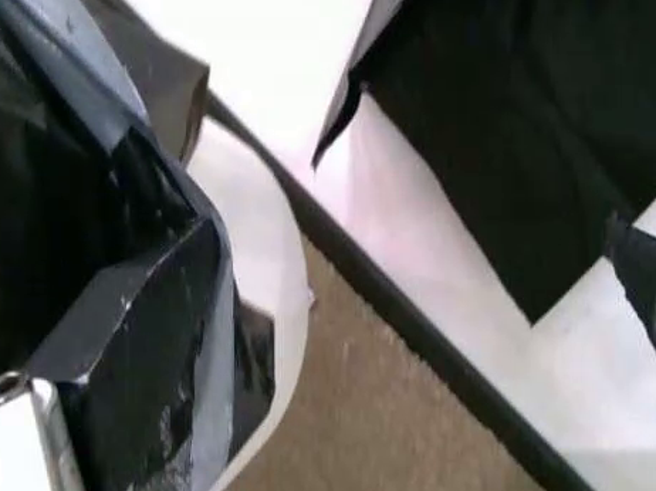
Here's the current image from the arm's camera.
What's the distance to the spot at column 291, row 98 from the camera position in m?
0.503

What's the distance to the spot at column 332, row 480 from the camera position in m?
0.492

What's the distance to the spot at column 619, row 450 from the camera position in m?
0.428

